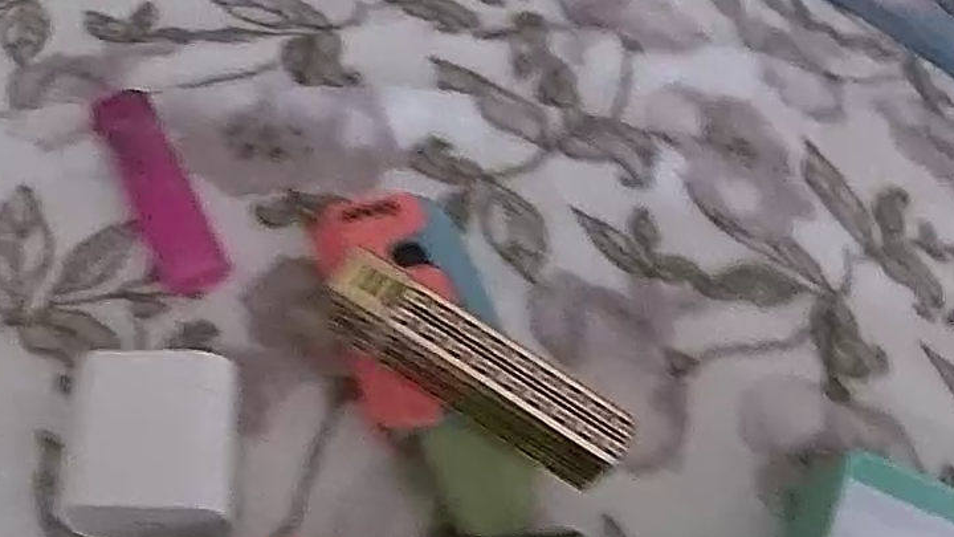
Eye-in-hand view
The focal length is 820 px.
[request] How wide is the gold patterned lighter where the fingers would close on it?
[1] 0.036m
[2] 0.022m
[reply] [2] 0.022m
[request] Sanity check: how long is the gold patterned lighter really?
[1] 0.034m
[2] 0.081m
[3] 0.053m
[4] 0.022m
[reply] [2] 0.081m
